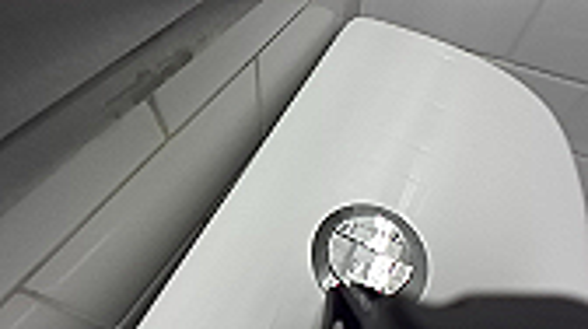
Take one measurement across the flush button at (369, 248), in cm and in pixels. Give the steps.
Actual span: about 6.1 cm
Edges: (312, 242), (424, 255)
Span in pixels = sqrt((424 - 312)^2 + (255 - 242)^2) = 113 px
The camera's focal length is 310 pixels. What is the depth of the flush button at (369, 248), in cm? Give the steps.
Depth = focal length * actual span / span in pixels = 310 * 6.1 / 113 = 16.7 cm
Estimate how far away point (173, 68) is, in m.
0.144
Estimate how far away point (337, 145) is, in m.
0.224
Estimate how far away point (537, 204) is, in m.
0.191
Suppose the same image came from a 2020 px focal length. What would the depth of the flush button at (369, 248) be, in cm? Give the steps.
Depth = focal length * actual span / span in pixels = 2020 * 6.1 / 113 = 109.0 cm
